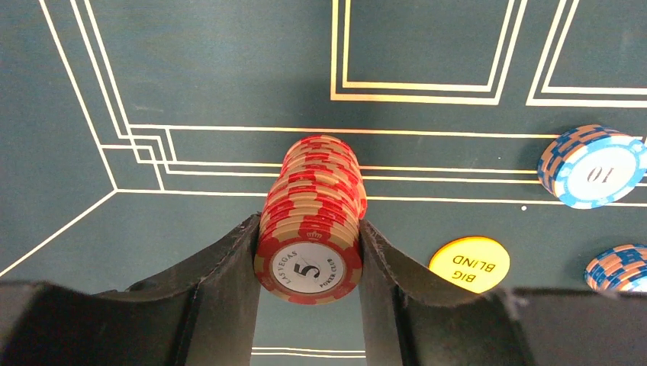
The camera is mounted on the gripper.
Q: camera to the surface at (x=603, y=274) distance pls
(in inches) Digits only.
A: 7.7
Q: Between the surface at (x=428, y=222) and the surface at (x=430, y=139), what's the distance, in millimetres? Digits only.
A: 53
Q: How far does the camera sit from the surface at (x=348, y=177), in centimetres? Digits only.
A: 14.0
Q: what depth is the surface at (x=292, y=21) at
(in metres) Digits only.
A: 0.138
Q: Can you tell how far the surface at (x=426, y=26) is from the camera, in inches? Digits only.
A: 5.4
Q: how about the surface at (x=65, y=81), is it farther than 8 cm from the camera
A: yes
